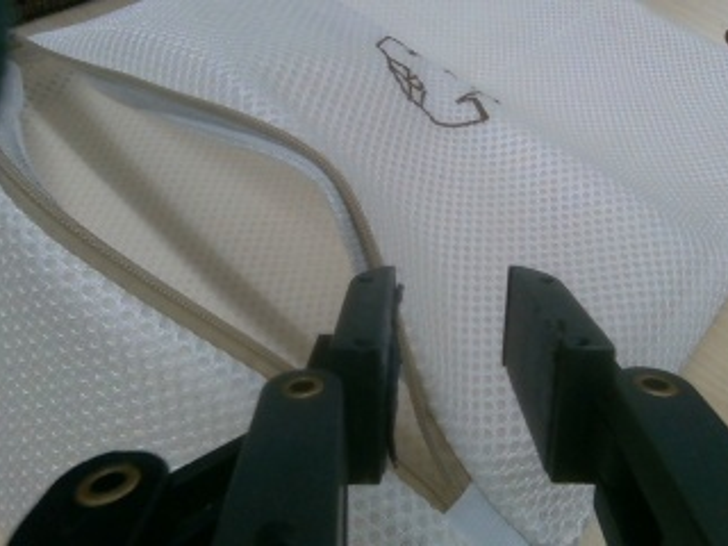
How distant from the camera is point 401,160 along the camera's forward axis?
0.197 meters

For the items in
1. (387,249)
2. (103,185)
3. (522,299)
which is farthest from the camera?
(103,185)

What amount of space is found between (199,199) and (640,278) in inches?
6.68

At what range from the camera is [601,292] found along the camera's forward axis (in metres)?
0.172

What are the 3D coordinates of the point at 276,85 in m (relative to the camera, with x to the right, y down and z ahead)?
(-0.036, -0.077, 0.207)

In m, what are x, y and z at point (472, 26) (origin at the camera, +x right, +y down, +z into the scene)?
(0.062, -0.141, 0.276)

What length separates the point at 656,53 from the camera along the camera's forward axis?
0.880ft

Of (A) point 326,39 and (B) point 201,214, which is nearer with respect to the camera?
(B) point 201,214

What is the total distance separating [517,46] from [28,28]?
0.246 meters

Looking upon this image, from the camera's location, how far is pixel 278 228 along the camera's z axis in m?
0.190

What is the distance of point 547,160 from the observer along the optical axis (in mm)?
197

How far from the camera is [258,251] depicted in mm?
184

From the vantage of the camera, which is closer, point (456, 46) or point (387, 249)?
point (387, 249)

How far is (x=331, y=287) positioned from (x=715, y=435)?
5.28 inches

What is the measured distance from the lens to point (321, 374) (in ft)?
0.237

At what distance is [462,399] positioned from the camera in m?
0.143

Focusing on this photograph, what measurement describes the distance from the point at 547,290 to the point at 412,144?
126mm

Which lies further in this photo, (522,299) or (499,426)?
(499,426)

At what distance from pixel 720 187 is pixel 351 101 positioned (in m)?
0.167

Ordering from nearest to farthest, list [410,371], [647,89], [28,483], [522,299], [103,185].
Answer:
[522,299] < [28,483] < [410,371] < [103,185] < [647,89]

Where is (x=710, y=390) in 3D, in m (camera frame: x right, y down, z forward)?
(0.122, 0.041, 0.163)

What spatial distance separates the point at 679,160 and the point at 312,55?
6.91 inches

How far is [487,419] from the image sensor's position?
13.8cm
